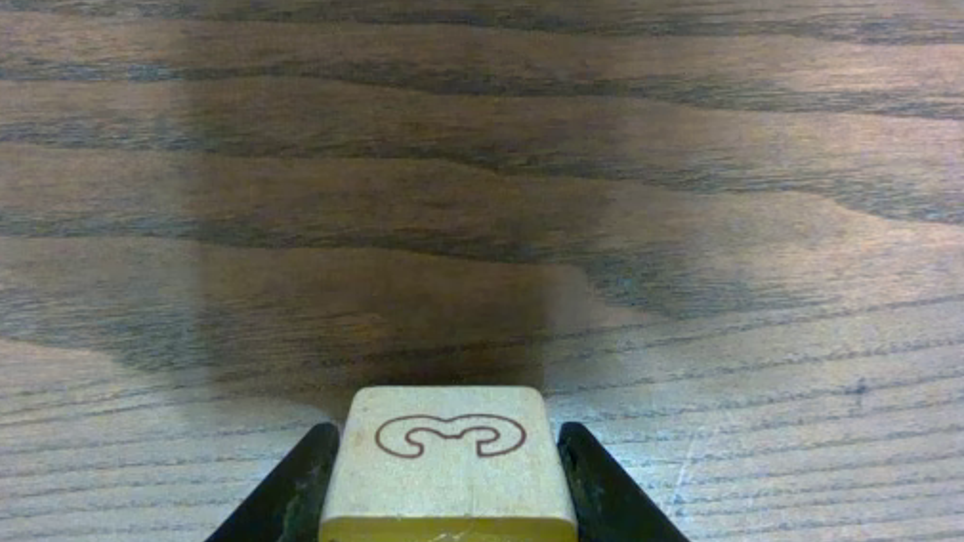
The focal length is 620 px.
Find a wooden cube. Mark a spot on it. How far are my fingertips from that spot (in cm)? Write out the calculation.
Where the fingertips would meet: pixel (431, 460), depth ~ 9.5 cm
Wooden cube: pixel (447, 508), depth ~ 7.3 cm
Ahead = object depth - fingertip depth = 7.3 - 9.5 = -2.2 cm
Right of the fingertips ~ 0.2 cm
Down from the fingertips ~ -0.2 cm
Distance = sqrt(ahead**2 + right**2 + down**2) = sqrt((-2.2)**2 + 0.2**2 + (-0.2)**2) = 2.2 cm
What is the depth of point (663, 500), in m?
0.11
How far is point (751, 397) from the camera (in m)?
0.11
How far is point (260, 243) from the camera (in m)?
0.10
